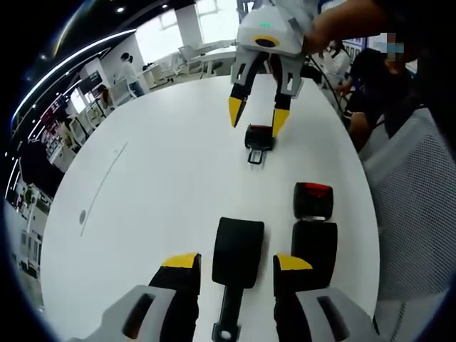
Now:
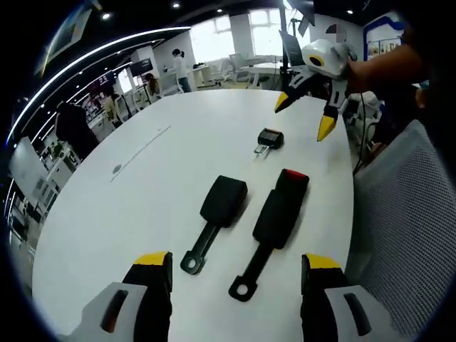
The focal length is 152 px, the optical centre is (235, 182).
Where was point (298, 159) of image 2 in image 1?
[302, 158]
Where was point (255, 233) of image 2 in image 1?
hidden
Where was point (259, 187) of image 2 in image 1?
[271, 211]
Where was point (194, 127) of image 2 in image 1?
[156, 139]
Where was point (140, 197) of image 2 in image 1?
[120, 256]
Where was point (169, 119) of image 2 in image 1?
[125, 134]
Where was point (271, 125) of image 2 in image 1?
[253, 117]
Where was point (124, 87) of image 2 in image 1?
[78, 108]
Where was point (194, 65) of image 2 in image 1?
[144, 67]
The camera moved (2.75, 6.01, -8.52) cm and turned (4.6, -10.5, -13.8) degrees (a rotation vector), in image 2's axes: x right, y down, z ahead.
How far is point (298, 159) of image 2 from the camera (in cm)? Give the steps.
Same point in image 1: (302, 158)
Lens distortion: too large to triangulate
Estimated depth ≈ 30.0 cm
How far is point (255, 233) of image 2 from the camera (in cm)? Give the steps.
Same point in image 1: hidden, so can't triangulate
Estimated depth ≈ 18.7 cm
